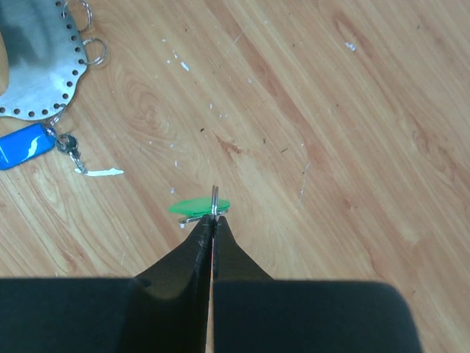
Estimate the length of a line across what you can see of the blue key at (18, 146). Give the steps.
Real span ≈ 2.2 cm
Opposite edges: (12, 133), (25, 161)
Span in the image = √((25 - 12)² + (161 - 133)²) = 31 px
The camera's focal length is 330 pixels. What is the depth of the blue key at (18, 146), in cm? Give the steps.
Distance from the camera = focal length · real span / span in the image = 330 · 2.2 / 31 = 23.4 cm
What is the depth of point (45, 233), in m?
0.23
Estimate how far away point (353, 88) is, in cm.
29.3
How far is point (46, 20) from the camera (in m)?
0.24
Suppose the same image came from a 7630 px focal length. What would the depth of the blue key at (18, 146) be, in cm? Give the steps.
Distance from the camera = focal length · real span / span in the image = 7630 · 2.2 / 31 = 541.5 cm
